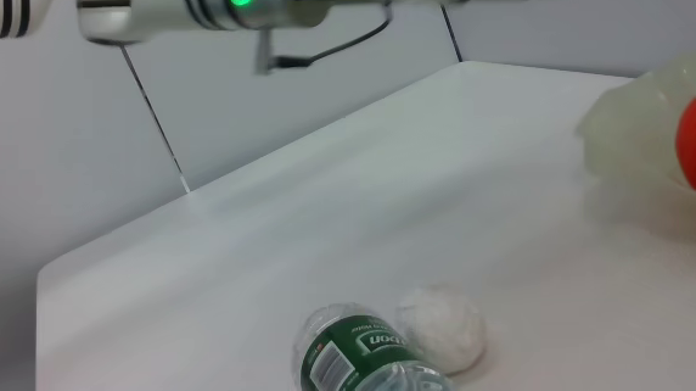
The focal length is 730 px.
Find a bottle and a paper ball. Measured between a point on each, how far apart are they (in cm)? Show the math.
Bottle: pixel (374, 359), depth ~ 35.0 cm
Paper ball: pixel (442, 328), depth ~ 41.6 cm
Offset in the image plane ~ 4.4 cm
Depth offset = 41.6 - 35.0 = 6.6 cm
Total distance = sqrt(offset in the image plane**2 + depth offset**2) = sqrt(4.4**2 + 6.6**2) = 7.9 cm
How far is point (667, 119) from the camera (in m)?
0.535
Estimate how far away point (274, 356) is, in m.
0.490
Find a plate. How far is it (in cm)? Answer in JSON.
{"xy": [635, 137], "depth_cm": 52.3}
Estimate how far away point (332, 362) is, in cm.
36.4
